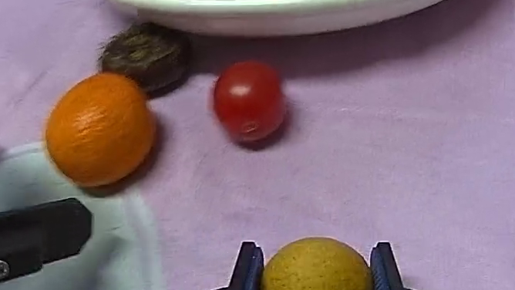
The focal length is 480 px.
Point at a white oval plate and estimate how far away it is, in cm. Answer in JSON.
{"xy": [337, 13], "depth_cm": 17.4}
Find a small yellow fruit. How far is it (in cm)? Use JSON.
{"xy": [314, 287], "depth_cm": 10.4}
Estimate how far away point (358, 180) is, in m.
0.165
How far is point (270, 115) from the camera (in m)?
0.168
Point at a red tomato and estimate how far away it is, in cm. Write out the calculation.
Position in the image: (247, 101)
Edges: (237, 62), (262, 144)
Size in pixels = √((262 − 237)² + (144 − 62)²) = 86 px
Real size ≈ 3.1 cm
Depth = focal length × real size / size in pixels = 480 × 3.1 / 86 = 17.3 cm
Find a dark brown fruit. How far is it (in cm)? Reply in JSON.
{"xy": [143, 57], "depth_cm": 19.1}
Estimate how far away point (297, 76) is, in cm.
20.2
